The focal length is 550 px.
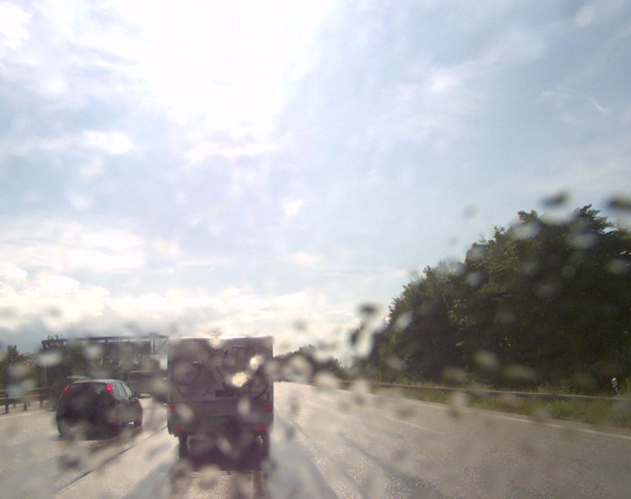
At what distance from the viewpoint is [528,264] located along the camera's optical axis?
26.0 metres

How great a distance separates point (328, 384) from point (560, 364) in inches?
1795

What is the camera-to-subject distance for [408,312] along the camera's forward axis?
146 ft

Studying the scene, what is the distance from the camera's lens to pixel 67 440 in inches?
474

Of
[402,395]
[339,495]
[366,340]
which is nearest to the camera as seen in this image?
[339,495]

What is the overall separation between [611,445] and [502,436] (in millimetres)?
2228

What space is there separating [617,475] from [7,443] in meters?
12.1

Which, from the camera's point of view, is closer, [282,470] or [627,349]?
[282,470]

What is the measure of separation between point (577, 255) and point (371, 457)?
19.5 m

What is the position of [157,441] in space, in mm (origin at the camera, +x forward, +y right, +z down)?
(11916, -3745, 4394)

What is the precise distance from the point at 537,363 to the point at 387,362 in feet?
94.9

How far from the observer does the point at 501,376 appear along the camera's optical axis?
1178 inches

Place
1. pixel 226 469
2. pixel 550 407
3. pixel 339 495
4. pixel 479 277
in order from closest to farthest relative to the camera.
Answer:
pixel 339 495 < pixel 226 469 < pixel 550 407 < pixel 479 277

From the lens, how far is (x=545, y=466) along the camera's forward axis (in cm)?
873

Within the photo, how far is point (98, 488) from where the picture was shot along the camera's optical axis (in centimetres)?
665

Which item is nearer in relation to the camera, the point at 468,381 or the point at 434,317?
the point at 468,381

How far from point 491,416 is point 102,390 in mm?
13137

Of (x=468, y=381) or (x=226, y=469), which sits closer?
(x=226, y=469)

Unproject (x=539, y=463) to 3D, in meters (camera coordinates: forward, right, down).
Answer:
(8.96, 3.66, 3.49)

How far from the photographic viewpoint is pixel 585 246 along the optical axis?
1035 inches

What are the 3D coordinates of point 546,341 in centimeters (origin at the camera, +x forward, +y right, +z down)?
(2634, 1051, 433)

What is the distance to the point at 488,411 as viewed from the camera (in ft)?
71.4

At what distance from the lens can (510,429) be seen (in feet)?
48.0
